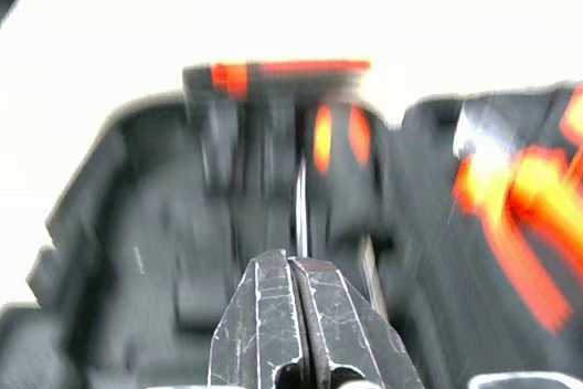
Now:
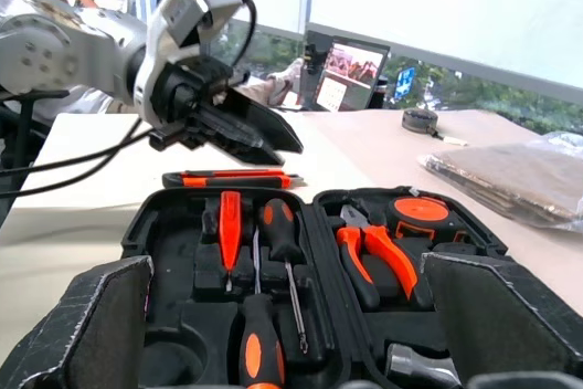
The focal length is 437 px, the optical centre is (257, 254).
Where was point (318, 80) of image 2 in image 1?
out of view
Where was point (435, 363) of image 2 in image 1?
out of view
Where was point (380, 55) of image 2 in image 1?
out of view
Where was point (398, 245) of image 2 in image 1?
out of view
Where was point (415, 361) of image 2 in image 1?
out of view
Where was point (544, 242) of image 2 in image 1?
out of view
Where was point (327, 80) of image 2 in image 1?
out of view
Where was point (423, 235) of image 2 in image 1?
out of view
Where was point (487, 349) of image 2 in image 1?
on the gripper
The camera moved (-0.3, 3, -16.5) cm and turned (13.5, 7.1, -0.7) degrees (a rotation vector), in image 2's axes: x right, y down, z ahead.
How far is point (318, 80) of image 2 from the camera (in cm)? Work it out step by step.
In image 1: out of view, so can't triangulate
Estimated depth ≈ 120.8 cm
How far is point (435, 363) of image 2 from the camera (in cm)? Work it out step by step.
In image 1: out of view, so can't triangulate
Estimated depth ≈ 24.7 cm
